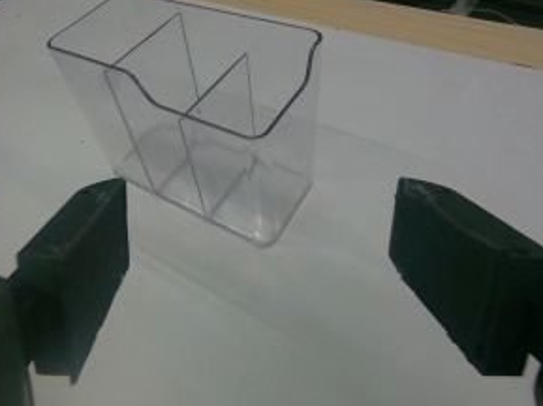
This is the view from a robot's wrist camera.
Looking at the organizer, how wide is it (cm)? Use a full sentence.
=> The organizer is approximately 13.3 cm in width.
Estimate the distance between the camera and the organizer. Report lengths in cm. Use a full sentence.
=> From the lens, the organizer is about 23.9 cm away.
